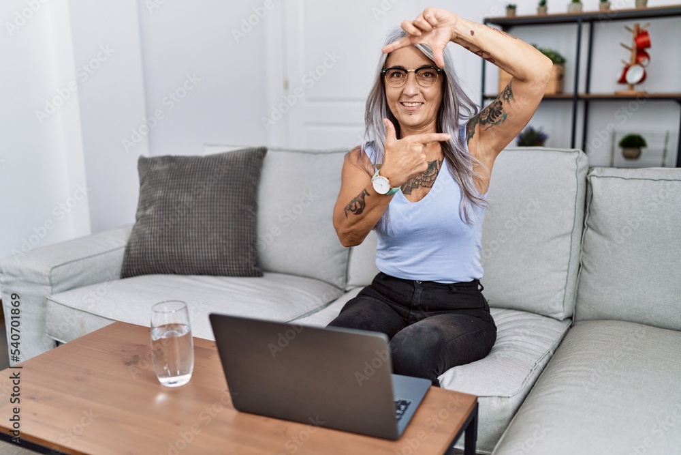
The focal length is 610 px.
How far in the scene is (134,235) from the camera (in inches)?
87.8

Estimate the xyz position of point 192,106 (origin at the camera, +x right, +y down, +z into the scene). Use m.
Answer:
(-0.89, -0.72, 3.66)

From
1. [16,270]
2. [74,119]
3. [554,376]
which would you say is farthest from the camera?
[74,119]

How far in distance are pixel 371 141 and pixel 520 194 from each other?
1.65 feet

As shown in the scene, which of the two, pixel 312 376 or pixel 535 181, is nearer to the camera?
pixel 312 376

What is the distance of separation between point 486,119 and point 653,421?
30.3 inches

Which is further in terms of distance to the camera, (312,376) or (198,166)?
(198,166)

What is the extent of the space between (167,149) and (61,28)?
36.2 inches

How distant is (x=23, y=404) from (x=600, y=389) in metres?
1.15

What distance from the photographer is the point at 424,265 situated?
5.03 feet

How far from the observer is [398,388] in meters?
1.09

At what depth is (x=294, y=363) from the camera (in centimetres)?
96

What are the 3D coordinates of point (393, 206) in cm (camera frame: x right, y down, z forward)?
(13, -5, 152)

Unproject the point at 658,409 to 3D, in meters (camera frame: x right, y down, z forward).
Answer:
(0.63, 0.36, 1.21)

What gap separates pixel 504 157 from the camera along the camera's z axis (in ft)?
6.12

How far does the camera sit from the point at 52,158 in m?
2.80

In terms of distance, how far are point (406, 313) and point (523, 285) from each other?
0.46 m

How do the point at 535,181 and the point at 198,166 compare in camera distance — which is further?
the point at 198,166

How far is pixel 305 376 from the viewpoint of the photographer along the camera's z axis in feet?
3.17

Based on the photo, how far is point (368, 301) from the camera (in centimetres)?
157

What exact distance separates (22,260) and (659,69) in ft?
11.1

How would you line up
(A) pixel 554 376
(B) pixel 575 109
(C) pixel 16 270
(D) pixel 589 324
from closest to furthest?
(A) pixel 554 376, (D) pixel 589 324, (C) pixel 16 270, (B) pixel 575 109

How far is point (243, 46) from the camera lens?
4074 millimetres
